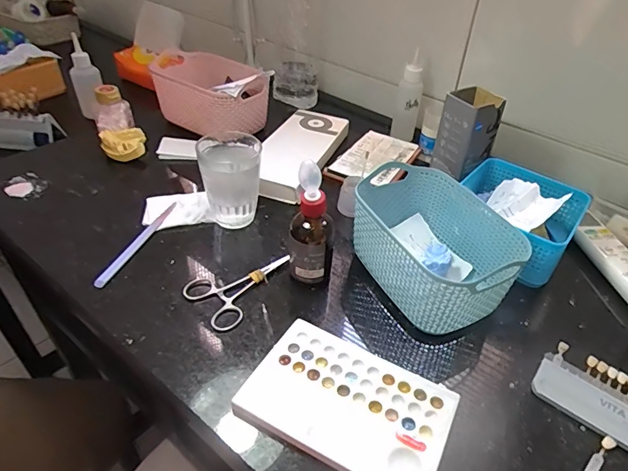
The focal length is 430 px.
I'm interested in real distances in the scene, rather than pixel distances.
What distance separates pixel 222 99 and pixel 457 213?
0.364 m

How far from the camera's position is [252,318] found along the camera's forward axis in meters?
0.405

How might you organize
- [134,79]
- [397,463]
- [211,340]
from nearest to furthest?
[397,463], [211,340], [134,79]

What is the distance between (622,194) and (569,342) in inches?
13.01

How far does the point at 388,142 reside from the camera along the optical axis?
0.665 metres

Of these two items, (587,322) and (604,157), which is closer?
(587,322)

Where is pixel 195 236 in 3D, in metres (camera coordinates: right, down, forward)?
(-0.134, 0.001, 0.499)

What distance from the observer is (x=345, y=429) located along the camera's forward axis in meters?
0.312

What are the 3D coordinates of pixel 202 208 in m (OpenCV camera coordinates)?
(-0.134, -0.033, 0.536)

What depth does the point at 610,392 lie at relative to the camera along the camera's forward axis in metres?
0.349

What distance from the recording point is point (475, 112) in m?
0.487

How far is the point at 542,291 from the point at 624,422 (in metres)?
0.148

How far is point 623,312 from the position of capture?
423 millimetres

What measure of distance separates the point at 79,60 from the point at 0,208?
0.420m

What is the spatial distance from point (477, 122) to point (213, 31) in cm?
72.2

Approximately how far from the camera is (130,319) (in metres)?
0.403

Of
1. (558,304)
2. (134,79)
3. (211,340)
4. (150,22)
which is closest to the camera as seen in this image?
(211,340)

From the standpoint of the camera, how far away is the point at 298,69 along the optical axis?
0.815m

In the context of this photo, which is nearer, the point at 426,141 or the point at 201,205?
the point at 201,205

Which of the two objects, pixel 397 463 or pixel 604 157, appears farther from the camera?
pixel 604 157

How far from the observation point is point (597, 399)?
0.340 metres

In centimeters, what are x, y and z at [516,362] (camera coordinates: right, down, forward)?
(18.4, 11.5, 37.2)

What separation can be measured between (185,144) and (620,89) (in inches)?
32.81
